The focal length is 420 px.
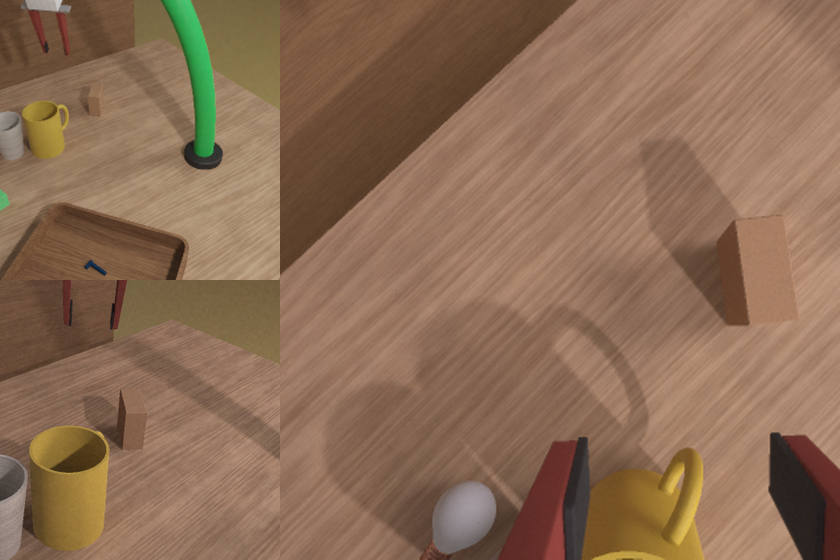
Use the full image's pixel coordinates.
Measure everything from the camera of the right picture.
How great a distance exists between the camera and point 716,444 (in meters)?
0.278

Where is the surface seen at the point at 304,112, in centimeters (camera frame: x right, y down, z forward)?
(-26.7, -18.0, 50.5)

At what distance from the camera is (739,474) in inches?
10.73

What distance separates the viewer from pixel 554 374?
0.308 metres

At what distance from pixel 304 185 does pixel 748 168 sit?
53.5 cm

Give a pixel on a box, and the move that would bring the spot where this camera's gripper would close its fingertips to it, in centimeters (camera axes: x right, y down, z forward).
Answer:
(756, 272), offset (8.6, -4.8, 13.0)

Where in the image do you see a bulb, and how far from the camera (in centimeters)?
(461, 520), 27.2 centimeters

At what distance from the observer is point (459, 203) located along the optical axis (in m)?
0.339

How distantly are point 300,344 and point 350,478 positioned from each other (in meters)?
0.106

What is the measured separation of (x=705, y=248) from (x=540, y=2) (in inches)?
19.18

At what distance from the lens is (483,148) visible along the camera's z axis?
0.340 metres

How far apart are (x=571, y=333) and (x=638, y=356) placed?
52 mm

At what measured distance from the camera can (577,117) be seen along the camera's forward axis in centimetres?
32.7

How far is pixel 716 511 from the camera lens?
27.3 centimetres

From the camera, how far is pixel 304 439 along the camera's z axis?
0.342 metres

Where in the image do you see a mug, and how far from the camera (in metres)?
(644, 512), 0.220 metres

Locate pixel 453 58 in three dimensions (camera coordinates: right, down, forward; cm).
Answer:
(-13.1, -28.8, 57.4)
